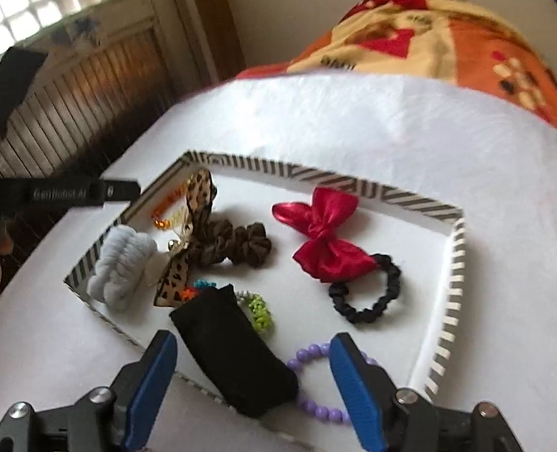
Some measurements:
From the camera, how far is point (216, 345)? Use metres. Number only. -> 0.17
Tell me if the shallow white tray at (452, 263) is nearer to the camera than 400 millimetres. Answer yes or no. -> yes
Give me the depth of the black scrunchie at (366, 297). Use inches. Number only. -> 9
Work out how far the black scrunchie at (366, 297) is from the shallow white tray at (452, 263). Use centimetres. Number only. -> 8
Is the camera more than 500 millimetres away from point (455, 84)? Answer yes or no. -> no
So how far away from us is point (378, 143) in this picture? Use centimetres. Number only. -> 32
